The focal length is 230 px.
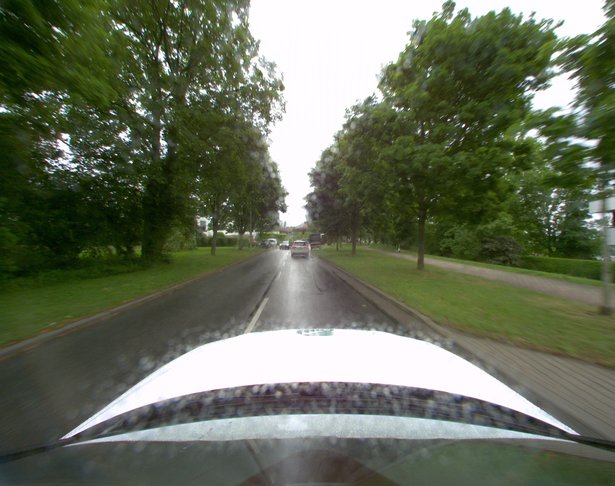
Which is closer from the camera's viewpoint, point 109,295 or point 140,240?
point 109,295

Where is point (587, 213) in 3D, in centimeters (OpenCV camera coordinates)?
(3198, -320, 2666)

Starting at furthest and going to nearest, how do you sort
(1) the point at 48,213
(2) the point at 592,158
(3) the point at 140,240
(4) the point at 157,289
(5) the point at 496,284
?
(3) the point at 140,240
(1) the point at 48,213
(5) the point at 496,284
(4) the point at 157,289
(2) the point at 592,158

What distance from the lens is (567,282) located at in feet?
29.4

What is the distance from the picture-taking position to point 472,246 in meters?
22.6

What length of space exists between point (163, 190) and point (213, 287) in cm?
753

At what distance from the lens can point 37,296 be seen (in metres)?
6.22

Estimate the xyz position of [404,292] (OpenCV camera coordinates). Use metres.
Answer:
(2.34, 1.26, 5.82)

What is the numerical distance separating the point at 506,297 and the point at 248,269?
37.4 feet

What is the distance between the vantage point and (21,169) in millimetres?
9315

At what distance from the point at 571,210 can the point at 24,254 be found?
150 feet

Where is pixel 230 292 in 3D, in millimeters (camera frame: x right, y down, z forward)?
(-2613, 1586, 7350)

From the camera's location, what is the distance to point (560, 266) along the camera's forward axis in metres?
19.2

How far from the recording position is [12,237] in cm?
655

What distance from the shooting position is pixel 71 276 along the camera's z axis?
30.5ft

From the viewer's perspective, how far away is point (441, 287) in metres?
6.54

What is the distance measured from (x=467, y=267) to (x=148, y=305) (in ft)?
50.8

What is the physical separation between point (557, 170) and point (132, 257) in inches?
743

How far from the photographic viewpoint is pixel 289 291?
23.3 ft

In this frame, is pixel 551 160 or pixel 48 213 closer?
pixel 551 160

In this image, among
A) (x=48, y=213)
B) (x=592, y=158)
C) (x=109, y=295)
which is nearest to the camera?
(x=592, y=158)

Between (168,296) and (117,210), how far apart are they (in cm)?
1033
